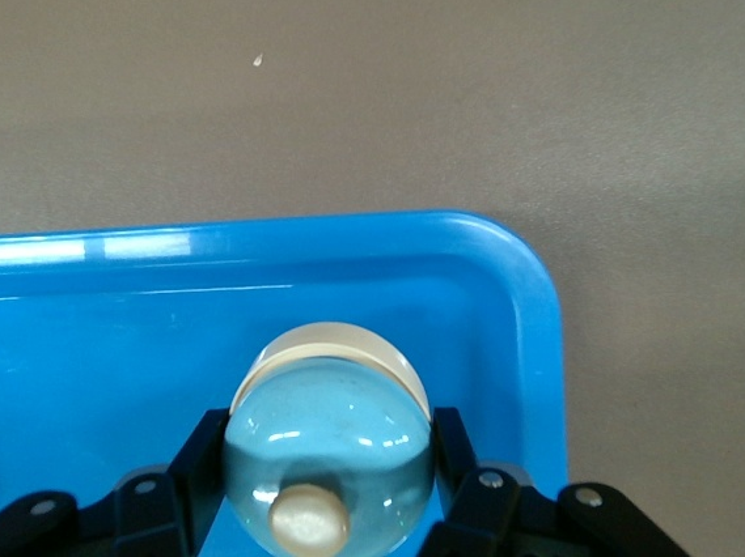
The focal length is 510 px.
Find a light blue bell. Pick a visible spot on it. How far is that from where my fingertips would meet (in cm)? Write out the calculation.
Where the fingertips would meet: pixel (331, 429), depth ≈ 16.4 cm
Light blue bell: pixel (329, 433), depth ≈ 12.1 cm
Forward = object depth − fingertip depth = 12.1 − 16.4 = -4.3 cm
Right of the fingertips ≈ 0.2 cm
Down from the fingertips ≈ -1.4 cm
Total distance = √(forward² + right² + down²) = √((-4.3)² + 0.2² + (-1.4)²) = 4.5 cm
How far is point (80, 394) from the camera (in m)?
0.20
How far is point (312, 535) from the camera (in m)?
0.12
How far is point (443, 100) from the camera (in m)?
0.19
